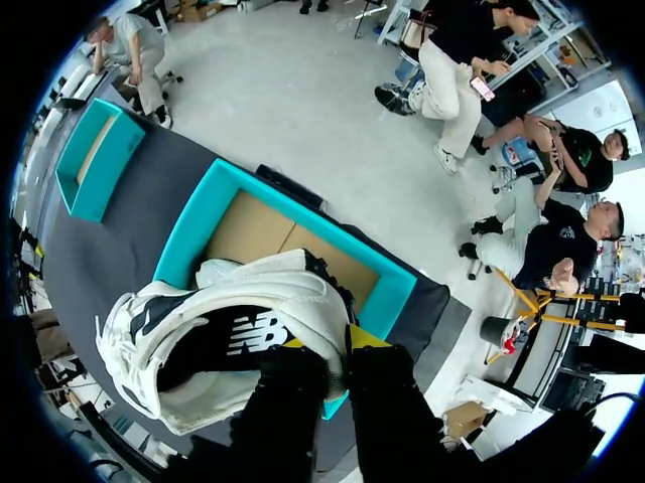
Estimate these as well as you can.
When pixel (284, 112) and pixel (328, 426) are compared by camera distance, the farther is pixel (284, 112).
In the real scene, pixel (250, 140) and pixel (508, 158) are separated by 248.6 cm, point to point.
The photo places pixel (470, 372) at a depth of 141.1 cm.
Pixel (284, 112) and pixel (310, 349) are 154.3 cm apart.
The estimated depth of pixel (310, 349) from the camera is 9.0 cm.
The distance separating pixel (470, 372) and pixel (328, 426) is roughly 172.6 cm.
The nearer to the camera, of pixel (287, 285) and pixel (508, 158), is pixel (287, 285).
